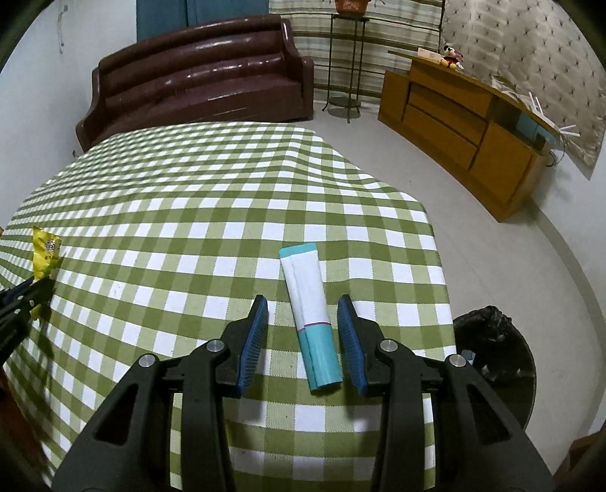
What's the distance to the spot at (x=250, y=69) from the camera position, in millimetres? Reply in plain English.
That's 1518 mm.
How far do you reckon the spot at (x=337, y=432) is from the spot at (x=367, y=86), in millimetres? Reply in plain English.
Best guess: 2276 mm.
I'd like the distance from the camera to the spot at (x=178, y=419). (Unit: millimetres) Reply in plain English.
87 mm or so.
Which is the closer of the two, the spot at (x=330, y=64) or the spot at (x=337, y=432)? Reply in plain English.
That would be the spot at (x=337, y=432).
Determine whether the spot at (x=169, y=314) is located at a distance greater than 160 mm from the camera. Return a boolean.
False
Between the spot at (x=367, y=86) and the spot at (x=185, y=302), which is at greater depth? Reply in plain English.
The spot at (x=367, y=86).
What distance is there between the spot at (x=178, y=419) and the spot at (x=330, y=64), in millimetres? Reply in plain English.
Around 2205 mm.
